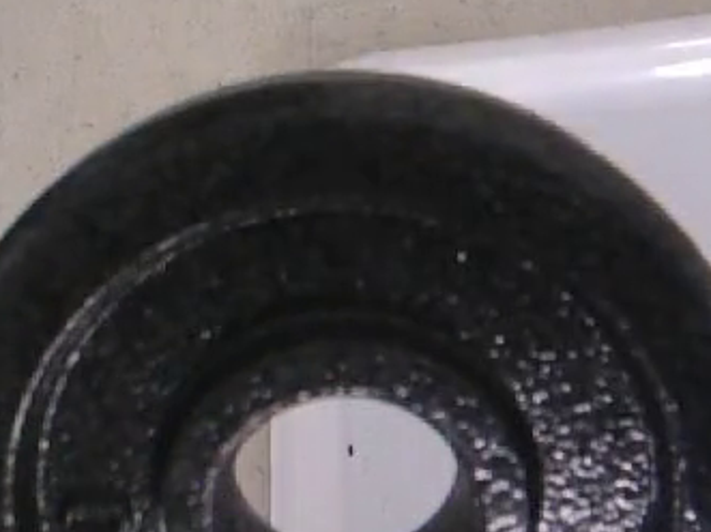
Let me know the depth of the plate seen at x=531, y=438.
11.1cm
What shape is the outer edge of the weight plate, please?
Round, like a disc.
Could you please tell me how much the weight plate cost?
I'm sorry, but the price can't be told from the photo.
The plate seen at x=531, y=438 is how far from pixel x=482, y=307?
1.5cm
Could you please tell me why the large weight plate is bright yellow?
The weight plate is actually black, not yellow.
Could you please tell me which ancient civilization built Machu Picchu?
Machu Picchu was built by the Inca civilization in the 15th century.
